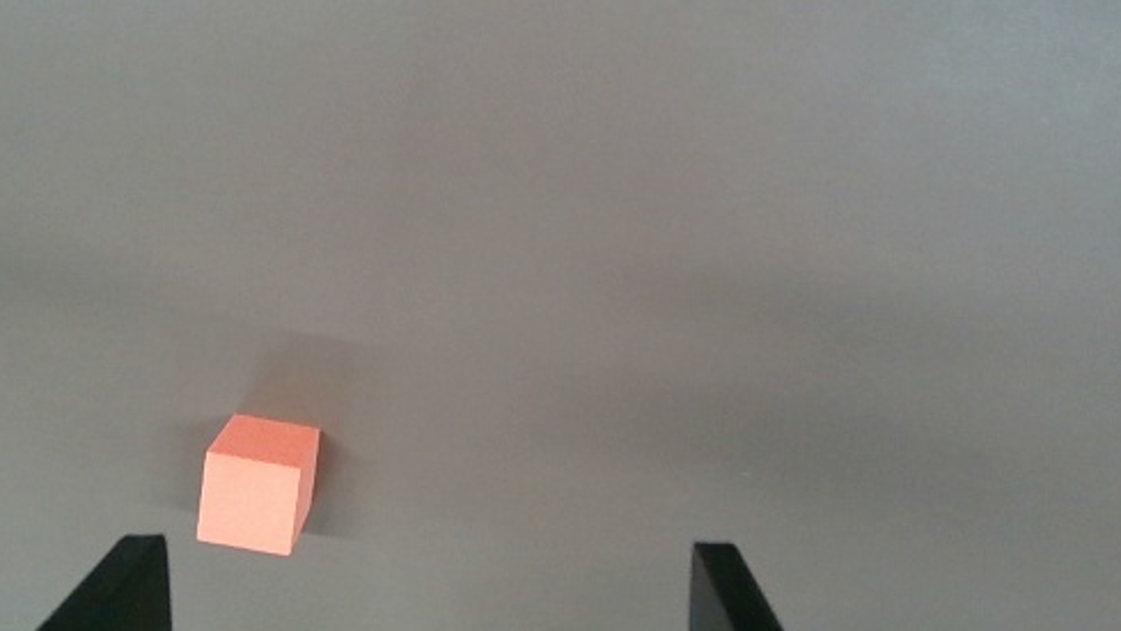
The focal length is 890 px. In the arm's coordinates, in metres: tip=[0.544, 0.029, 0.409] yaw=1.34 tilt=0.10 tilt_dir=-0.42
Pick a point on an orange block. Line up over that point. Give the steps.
Orange block: at (257, 460)
Where the gripper would land: (484, 190)
Gap right in the picture ≈ -0.144 m
Gap up in the picture ≈ -0.161 m
Picture right, in the arm's axes = (cos(yaw), sin(yaw)) = (cos(1.34), sin(1.34)) = (0.229, 0.973)
Picture up, in the arm's axes = (-sin(yaw), cos(yaw)) = (-0.973, 0.229)
Move = gap right × picture right + gap up × picture up = -0.144 × (0.229, 0.973) + (-0.161) × (-0.973, 0.229) = (0.124, -0.177) m
Target = tip + move = (0.544, 0.029) + (0.124, -0.177) = (0.668, -0.148) m
Distance to move = √(0.124² + (-0.177)²) = 0.216 m
Lined up before the move (within 0.02 m)? 0.216 ≥ 0.02, so no
